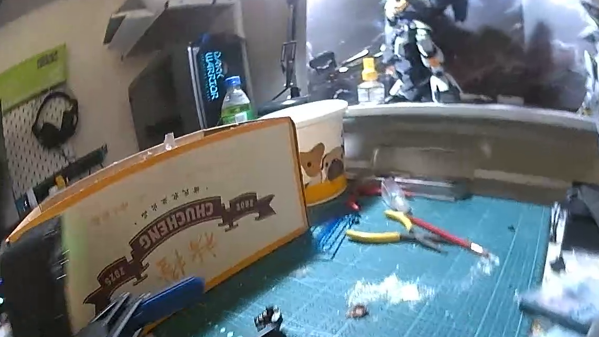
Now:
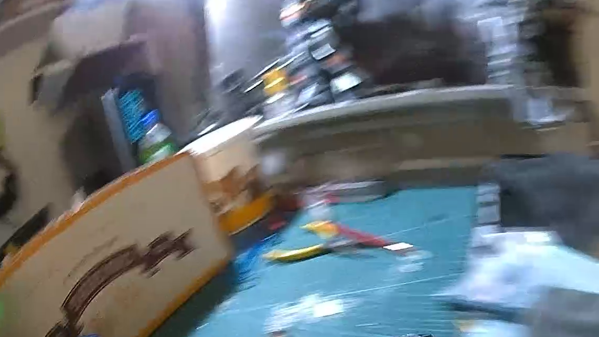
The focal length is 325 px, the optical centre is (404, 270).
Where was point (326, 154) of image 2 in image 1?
[406, 149]
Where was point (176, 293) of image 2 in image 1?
[248, 252]
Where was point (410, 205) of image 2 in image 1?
[485, 212]
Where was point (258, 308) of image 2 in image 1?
[335, 280]
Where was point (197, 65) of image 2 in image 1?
[284, 40]
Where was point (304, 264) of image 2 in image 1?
[382, 248]
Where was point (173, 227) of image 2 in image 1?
[258, 188]
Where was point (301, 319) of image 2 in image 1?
[379, 298]
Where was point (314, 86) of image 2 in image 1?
[404, 82]
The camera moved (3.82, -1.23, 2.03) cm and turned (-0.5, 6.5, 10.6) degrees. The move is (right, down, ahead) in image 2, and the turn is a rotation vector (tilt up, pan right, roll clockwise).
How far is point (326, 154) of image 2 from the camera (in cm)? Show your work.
Same point in image 1: (406, 149)
Lens distortion: too large to triangulate
Depth by eye ≈ 54.9 cm
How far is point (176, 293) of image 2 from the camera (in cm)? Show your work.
Same point in image 1: (248, 252)
Lens distortion: too large to triangulate
Depth by eye ≈ 29.5 cm
